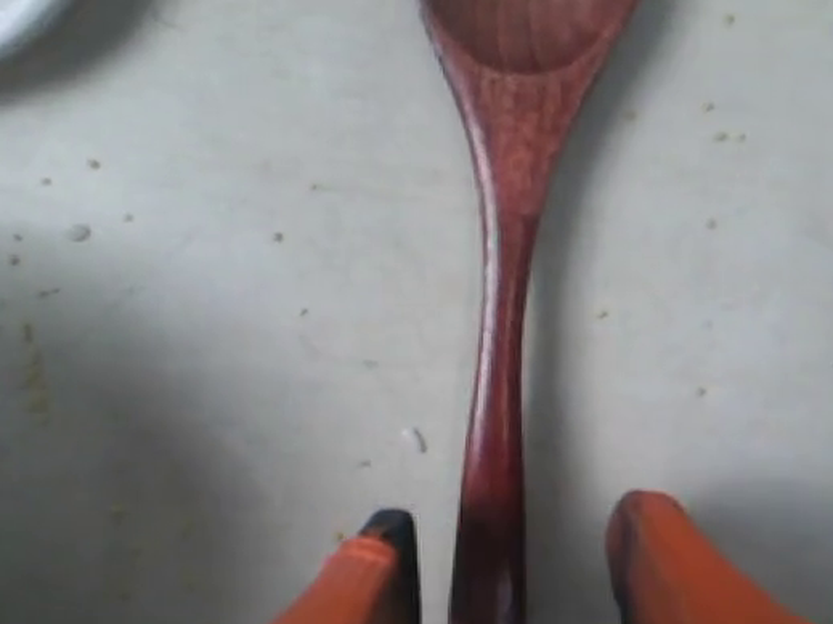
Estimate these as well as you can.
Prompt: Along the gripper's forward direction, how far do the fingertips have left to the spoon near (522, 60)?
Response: 3.8 cm

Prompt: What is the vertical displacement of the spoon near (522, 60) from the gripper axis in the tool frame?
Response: 7.3 cm up

